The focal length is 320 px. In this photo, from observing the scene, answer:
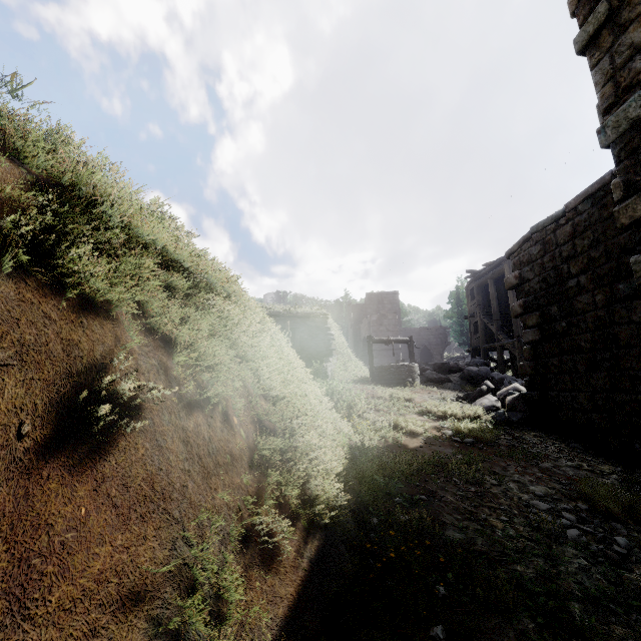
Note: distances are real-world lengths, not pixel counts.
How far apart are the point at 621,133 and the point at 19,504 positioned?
714 centimetres

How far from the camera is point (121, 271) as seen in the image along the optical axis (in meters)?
1.97

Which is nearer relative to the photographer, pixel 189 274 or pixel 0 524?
pixel 0 524

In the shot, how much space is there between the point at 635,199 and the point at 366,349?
1277 inches

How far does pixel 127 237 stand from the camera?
2.16 meters

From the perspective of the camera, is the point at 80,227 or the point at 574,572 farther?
the point at 574,572

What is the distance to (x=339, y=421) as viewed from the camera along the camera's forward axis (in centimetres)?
555

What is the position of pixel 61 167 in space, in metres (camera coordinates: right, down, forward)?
(-1.53, -0.90, 1.89)

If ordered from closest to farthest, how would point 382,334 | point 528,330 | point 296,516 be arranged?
point 296,516 → point 528,330 → point 382,334

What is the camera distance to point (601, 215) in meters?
6.37

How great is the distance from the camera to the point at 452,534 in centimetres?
343

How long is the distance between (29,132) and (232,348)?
1.91m

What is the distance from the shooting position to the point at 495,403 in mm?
8773

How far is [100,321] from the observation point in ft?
5.79

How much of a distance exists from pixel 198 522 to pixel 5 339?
1326 millimetres

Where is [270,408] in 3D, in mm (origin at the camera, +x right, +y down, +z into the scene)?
(-448, 791, 2895)

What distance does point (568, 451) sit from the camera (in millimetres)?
6434

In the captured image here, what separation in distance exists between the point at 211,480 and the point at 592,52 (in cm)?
767

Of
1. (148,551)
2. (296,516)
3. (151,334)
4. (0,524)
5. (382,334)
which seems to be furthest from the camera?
(382,334)

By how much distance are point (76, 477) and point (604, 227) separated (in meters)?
8.65

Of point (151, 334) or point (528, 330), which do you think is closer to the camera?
point (151, 334)

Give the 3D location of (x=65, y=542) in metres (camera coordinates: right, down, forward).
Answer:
(-1.02, 0.88, 1.28)

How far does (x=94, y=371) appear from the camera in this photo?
5.31 ft
